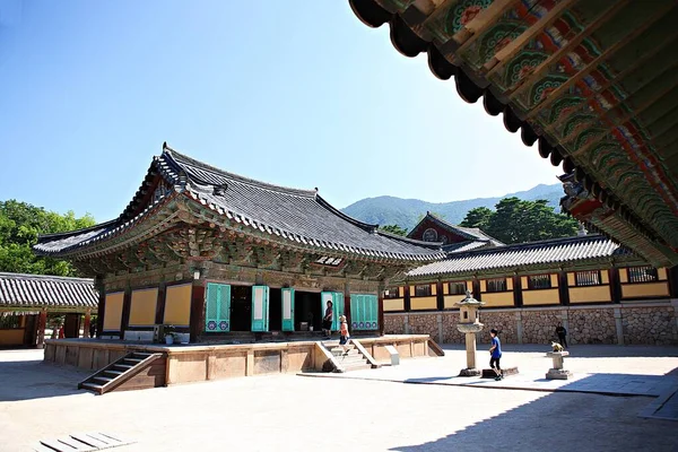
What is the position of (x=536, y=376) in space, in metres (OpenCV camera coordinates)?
(5.48, 4.19, 12.38)

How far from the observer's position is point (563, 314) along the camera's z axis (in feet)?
84.5

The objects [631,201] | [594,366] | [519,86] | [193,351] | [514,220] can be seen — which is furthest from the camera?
[514,220]

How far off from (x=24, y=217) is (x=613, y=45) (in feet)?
206

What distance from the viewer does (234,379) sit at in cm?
1287

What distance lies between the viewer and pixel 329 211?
76.7 ft

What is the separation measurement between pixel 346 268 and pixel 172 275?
22.4ft

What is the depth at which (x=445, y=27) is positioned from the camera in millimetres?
2469

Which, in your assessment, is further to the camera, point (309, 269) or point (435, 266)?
point (435, 266)

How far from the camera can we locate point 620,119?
3518 mm

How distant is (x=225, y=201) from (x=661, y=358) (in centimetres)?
1722

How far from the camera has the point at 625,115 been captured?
349 cm

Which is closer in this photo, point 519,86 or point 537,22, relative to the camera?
point 537,22

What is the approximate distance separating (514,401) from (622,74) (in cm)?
775

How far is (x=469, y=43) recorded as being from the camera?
8.41 ft

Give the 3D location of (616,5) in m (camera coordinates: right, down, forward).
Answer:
(1.47, -1.17, 2.37)

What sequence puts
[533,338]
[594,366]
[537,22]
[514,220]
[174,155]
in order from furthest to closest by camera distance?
1. [514,220]
2. [533,338]
3. [174,155]
4. [594,366]
5. [537,22]

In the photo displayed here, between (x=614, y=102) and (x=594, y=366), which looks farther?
(x=594, y=366)

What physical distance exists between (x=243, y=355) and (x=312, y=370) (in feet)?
9.63

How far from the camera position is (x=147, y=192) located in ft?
58.7

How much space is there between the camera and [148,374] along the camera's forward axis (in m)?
11.3

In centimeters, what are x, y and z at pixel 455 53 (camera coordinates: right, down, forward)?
(69, -102, 262)

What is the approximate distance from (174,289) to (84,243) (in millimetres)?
4870
